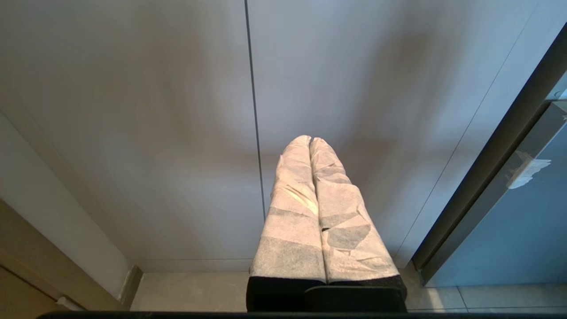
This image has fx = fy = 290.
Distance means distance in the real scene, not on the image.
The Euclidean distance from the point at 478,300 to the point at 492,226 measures 458 millimeters.
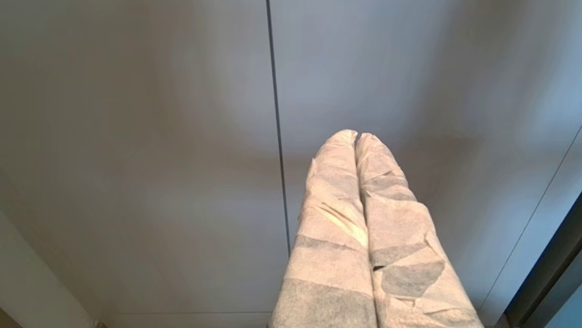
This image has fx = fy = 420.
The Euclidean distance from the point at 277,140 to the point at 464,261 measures 511 millimeters.
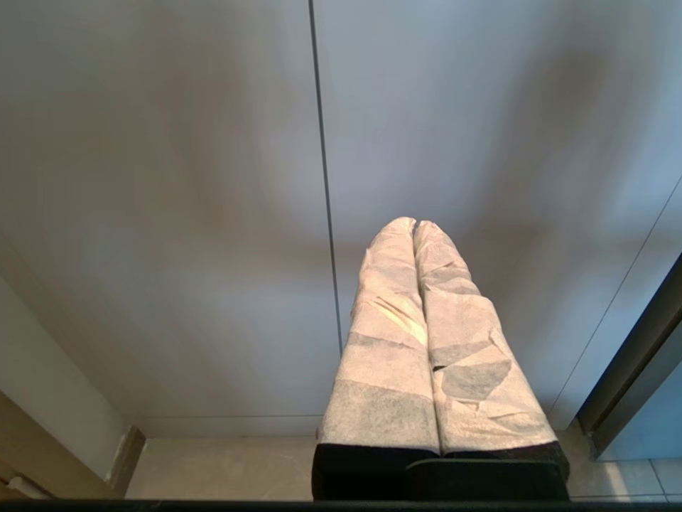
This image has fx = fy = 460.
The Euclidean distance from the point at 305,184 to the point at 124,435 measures 788 millimeters.
